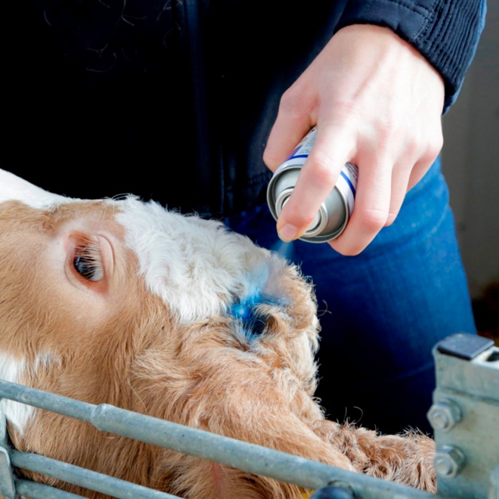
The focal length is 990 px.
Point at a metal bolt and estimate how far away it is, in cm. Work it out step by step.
Location: (444, 414)
Edges: (428, 421), (460, 408)
Span in pixels = sqrt((460 - 428)^2 + (421 - 408)^2) = 35 px
Physical span: about 1.8 cm
Distance from the camera = focal length * physical span / span in pixels = 990 * 1.8 / 35 = 50.9 cm
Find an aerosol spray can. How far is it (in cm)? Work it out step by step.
Location: (329, 207)
Edges: (286, 159), (344, 228)
Span in pixels = sqrt((344 - 286)^2 + (228 - 159)^2) = 90 px
Physical span: about 6.7 cm
Distance from the camera = focal length * physical span / span in pixels = 990 * 6.7 / 90 = 73.7 cm
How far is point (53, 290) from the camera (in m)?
0.83
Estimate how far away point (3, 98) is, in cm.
107.8
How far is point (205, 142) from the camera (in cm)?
102.2
